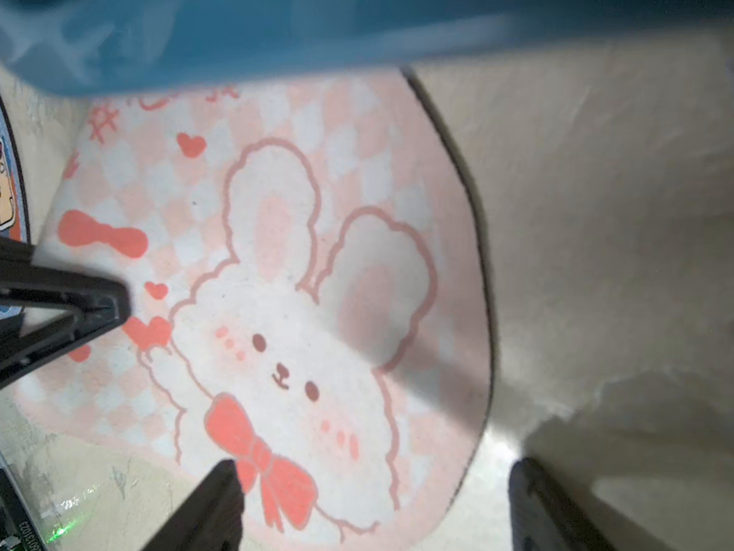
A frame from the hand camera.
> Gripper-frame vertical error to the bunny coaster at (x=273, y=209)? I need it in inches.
up: 1.6
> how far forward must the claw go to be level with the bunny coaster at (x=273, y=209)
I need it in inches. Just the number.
2.2
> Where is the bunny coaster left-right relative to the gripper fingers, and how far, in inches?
left: 1.3
